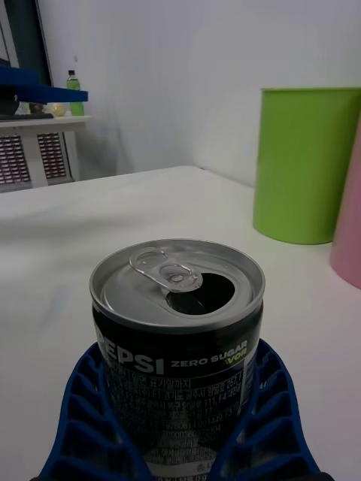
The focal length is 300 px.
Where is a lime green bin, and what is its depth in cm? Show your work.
Pixel: (304, 149)
Opposite edges: (300, 242), (312, 89)
Size in the image = √((312 - 300)² + (242 - 89)²) = 153 px
Real size ≈ 21.5 cm
Depth = focal length × real size / size in the image = 300 × 21.5 / 153 = 42.2 cm
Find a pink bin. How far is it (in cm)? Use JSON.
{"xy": [346, 249], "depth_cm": 36.8}
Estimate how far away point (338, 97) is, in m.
0.358
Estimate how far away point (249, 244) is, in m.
0.466
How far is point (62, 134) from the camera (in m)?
2.948
